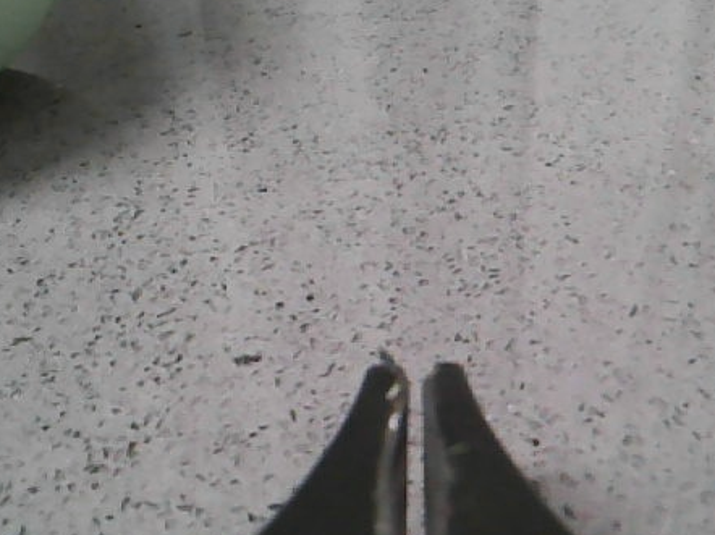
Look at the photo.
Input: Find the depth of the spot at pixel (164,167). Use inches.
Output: Approx. 9.5 inches.
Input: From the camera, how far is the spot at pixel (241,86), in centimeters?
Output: Approx. 27.7 centimeters.
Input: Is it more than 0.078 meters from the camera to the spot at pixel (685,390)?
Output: Yes.
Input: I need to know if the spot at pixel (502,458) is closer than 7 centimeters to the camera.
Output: No.
